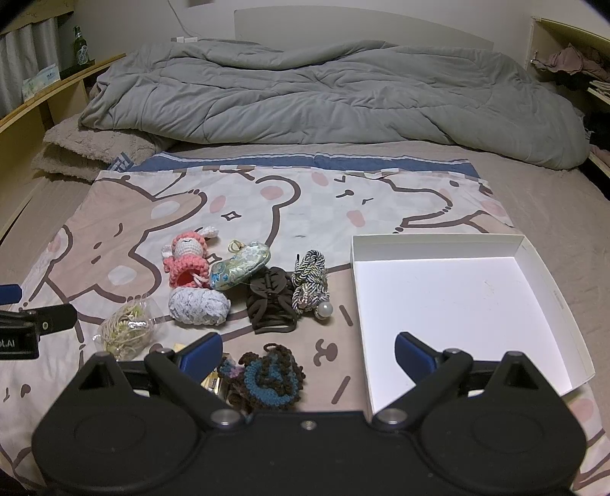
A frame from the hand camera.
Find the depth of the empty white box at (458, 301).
0.361 m.

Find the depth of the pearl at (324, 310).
0.337 m.

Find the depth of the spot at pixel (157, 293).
0.374 m.

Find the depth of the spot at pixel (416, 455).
0.042 m.

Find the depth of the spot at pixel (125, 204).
0.520 m.

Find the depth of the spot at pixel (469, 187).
0.535 m.

